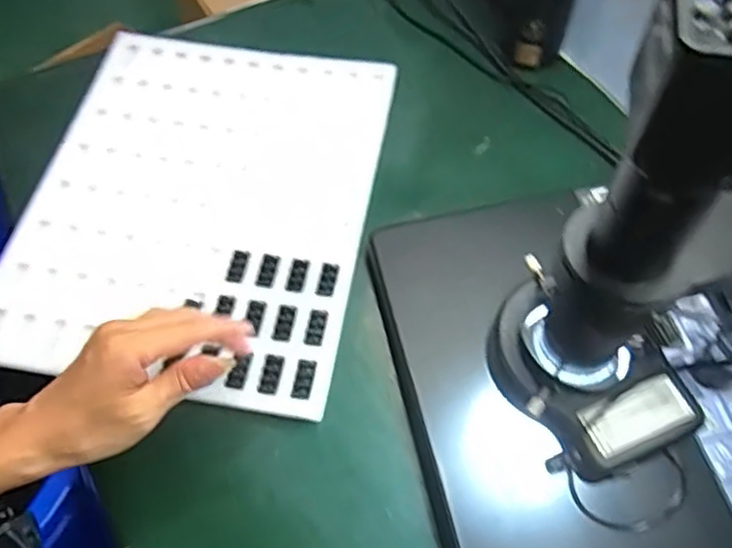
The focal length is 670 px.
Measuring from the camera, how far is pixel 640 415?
356mm

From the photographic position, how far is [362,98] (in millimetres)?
682

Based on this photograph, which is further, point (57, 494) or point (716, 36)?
point (57, 494)

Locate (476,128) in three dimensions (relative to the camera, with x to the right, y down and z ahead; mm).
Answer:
(108, -143, 668)

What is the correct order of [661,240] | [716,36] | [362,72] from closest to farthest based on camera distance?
[716,36] < [661,240] < [362,72]

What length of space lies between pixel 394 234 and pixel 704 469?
0.975 ft

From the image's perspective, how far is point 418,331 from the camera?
548mm

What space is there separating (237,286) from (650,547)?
359mm

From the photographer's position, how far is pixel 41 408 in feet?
1.370

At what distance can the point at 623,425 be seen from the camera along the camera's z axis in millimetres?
353

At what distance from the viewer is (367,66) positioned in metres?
0.694

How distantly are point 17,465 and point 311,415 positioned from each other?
0.648 ft

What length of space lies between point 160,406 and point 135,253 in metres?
0.200

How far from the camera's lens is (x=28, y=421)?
414mm

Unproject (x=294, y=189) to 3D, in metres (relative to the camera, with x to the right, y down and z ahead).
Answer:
(-0.064, -0.076, 0.611)

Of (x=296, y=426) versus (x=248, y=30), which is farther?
(x=248, y=30)

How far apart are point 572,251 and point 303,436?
27.5 centimetres

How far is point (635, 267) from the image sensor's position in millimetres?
290

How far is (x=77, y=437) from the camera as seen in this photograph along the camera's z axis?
0.408m

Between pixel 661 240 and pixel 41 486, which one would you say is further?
pixel 41 486

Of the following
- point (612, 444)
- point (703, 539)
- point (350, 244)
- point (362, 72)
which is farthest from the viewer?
point (362, 72)

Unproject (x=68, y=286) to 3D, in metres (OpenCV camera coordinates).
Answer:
(-0.250, 0.011, 0.563)

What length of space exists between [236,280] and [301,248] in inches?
2.40
